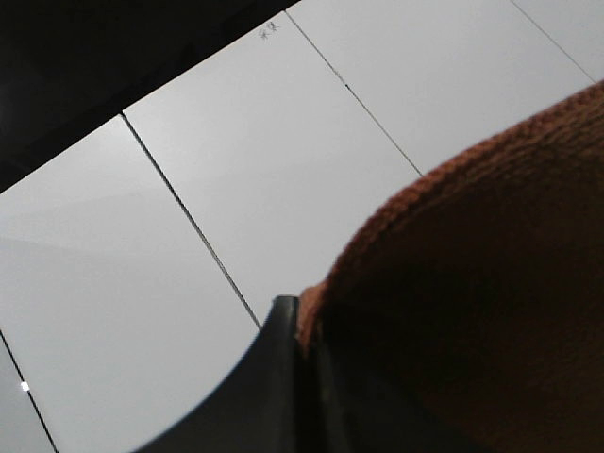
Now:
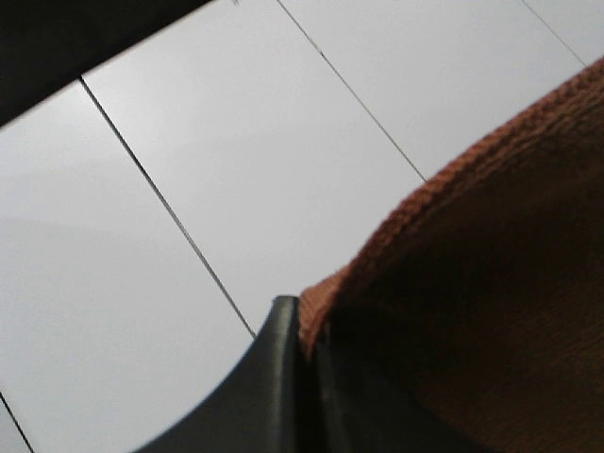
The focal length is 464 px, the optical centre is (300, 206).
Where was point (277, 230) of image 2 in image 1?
[306, 256]
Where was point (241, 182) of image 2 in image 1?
[271, 209]
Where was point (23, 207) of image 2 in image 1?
[66, 234]
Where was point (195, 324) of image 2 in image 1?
[228, 348]
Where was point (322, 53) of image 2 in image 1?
[348, 85]
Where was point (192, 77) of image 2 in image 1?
[225, 110]
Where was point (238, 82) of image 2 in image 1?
[268, 114]
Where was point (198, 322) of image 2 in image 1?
[230, 346]
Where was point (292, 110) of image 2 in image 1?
[319, 140]
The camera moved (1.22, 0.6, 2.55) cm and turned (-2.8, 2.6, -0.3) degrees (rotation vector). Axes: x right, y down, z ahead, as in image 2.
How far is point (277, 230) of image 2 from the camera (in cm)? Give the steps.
In image 1: (306, 256)
Lens distortion: small
Corrected for the turn = (306, 256) rotated by (2.8, -2.6, 0.3) degrees = (285, 233)
Disparity in x = 285 − 277 = 8 px, too small to triangulate
Estimated depth ≈ 76.1 cm
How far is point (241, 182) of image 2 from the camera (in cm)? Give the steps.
In image 1: (271, 209)
Lens distortion: small
Corrected for the turn = (271, 209) rotated by (2.8, -2.6, 0.3) degrees = (250, 186)
Disparity in x = 250 − 241 = 9 px, too small to triangulate
Estimated depth ≈ 77.9 cm
